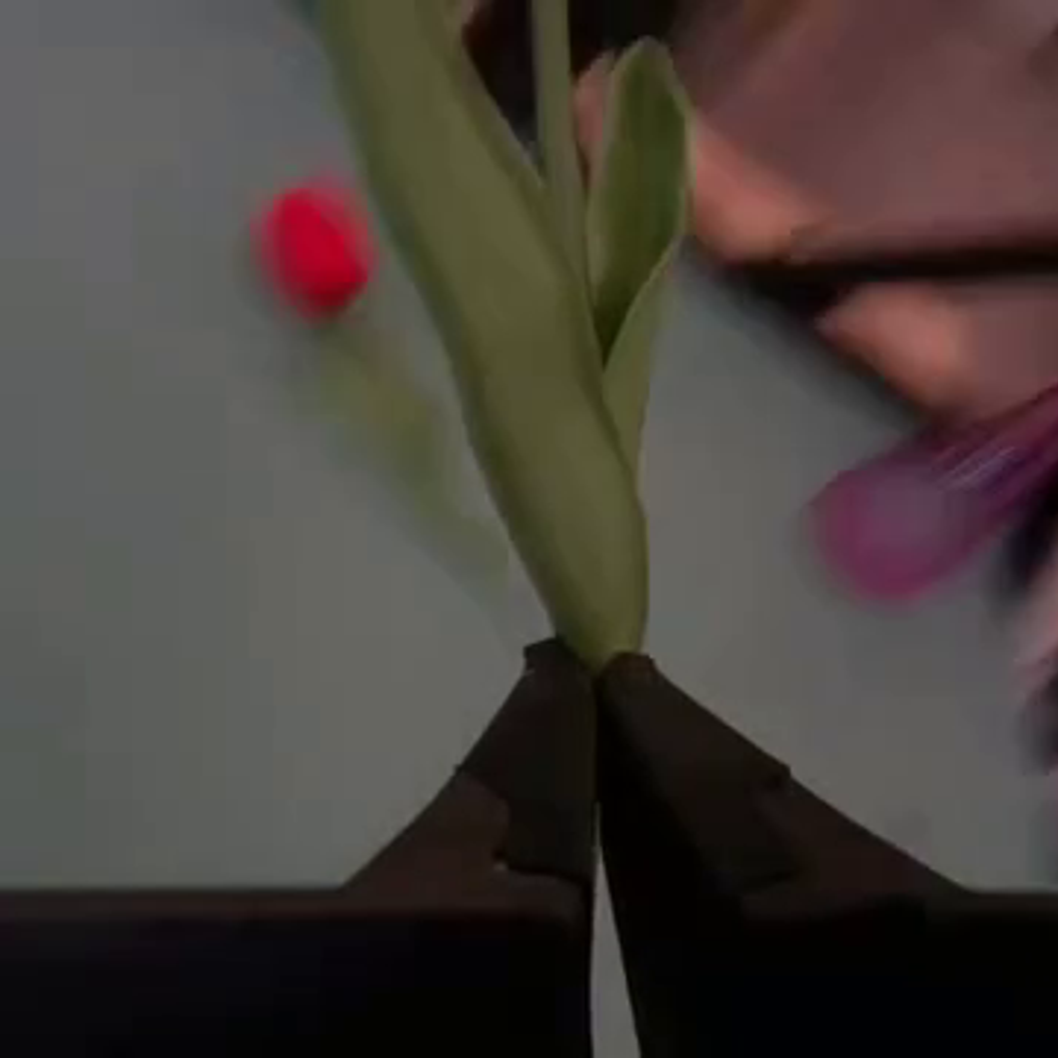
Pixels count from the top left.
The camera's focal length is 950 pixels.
- farthest of the leaf located at x=642, y=174 and the red tulip located at x=315, y=248: The red tulip.
